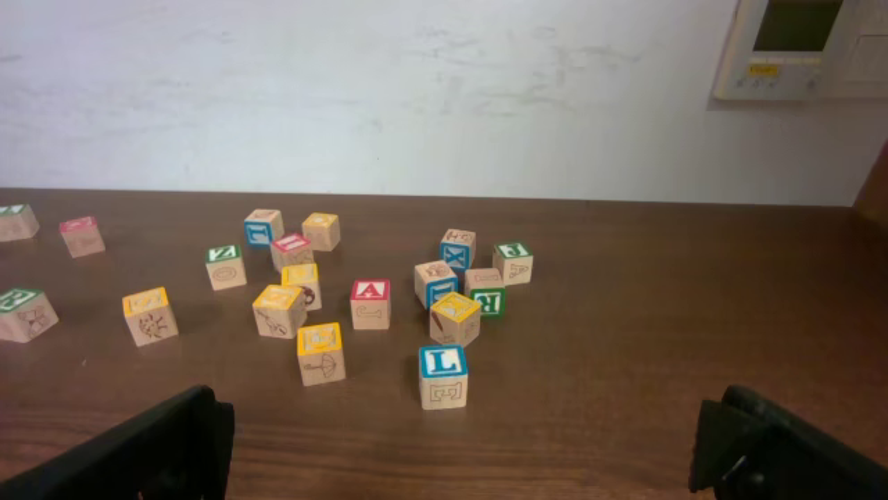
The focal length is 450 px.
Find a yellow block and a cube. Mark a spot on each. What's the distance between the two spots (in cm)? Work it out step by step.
Yellow block: at (319, 339), depth: about 32.2 cm
Cube: at (441, 359), depth: about 30.5 cm
Gap across the image: about 8.8 cm
Depth gap = 32.2 - 30.5 = 1.7 cm
Total distance = sqrt(gap across the image^2 + depth gap^2) = sqrt(8.8^2 + 1.7^2) = 9.0 cm
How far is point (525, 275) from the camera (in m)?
0.45
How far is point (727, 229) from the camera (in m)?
0.56
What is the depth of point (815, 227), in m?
0.57
